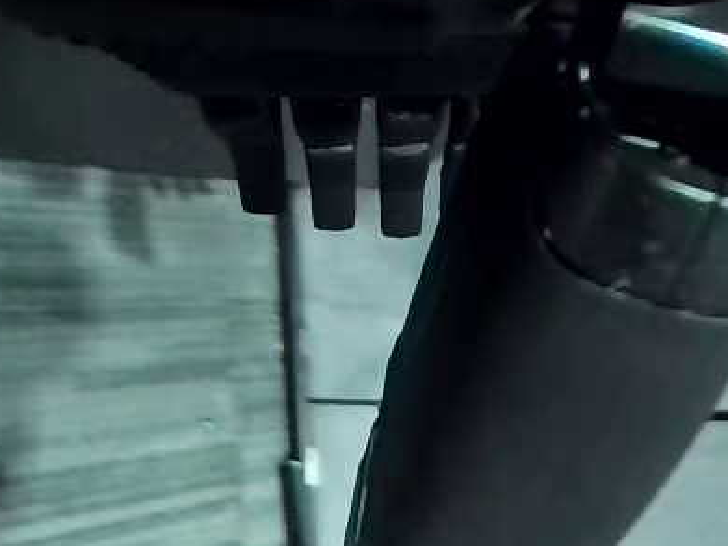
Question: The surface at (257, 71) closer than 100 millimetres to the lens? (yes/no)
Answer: Yes

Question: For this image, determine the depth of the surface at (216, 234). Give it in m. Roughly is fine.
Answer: Around 0.76 metres

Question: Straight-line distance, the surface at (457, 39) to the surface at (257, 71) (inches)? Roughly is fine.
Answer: Around 1 inch

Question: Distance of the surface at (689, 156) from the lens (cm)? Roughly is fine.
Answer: Around 5 centimetres

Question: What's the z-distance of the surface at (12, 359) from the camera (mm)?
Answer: Around 624 millimetres

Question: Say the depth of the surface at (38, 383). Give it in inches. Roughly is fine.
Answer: Around 25 inches

